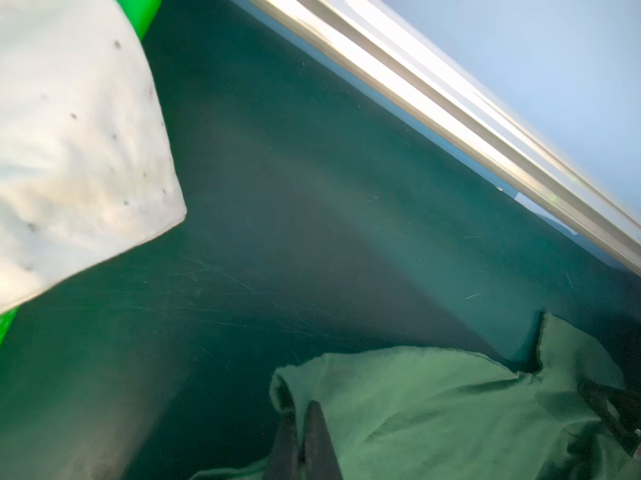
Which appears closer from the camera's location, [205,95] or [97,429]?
[97,429]

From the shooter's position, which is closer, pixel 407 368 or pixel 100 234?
pixel 100 234

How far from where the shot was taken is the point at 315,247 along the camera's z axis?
0.249m

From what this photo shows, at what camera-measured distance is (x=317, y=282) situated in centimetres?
24.6

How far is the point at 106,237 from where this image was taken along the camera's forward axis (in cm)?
11.5

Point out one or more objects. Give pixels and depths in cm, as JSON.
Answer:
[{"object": "cream-white t-shirt", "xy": [23, 145], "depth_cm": 9.5}]

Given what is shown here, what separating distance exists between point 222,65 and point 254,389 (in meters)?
0.260

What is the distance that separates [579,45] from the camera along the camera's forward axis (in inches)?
8.29

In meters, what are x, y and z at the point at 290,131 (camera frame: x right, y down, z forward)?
(-0.029, -0.095, 0.253)

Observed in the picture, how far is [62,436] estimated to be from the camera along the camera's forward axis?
0.159 meters

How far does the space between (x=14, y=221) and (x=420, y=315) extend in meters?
0.306

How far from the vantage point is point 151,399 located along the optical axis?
7.16 inches

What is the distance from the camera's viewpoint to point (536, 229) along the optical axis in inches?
15.09

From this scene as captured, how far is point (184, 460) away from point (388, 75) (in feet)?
1.022

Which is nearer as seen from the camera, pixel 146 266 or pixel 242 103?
pixel 146 266

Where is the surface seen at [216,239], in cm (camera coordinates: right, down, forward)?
(-8.6, 0.0, 21.4)

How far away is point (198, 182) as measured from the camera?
0.701ft

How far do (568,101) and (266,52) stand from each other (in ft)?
0.857
